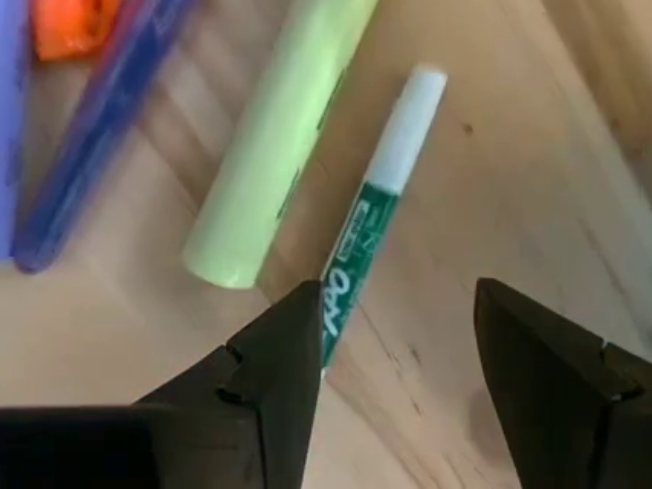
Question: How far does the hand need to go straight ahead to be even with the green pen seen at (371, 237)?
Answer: 0.6 in

